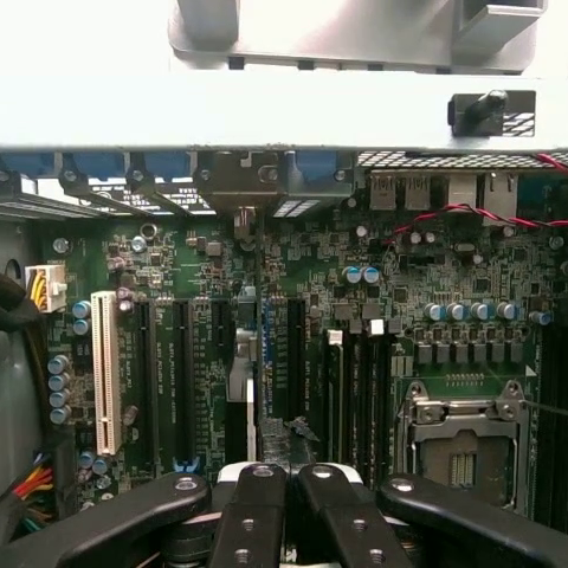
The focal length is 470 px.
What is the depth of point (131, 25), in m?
0.254
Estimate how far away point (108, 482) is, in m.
0.258
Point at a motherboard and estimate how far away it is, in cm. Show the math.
Pixel: (379, 346)
Endpoints: (48, 337), (541, 345)
Apparent span = √((541 − 48)² + (345 − 337)²) = 493 px
Real span ≈ 27.4 cm
Depth = focal length × real span / apparent span = 470 × 27.4 / 493 = 26.1 cm
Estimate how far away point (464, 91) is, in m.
0.101
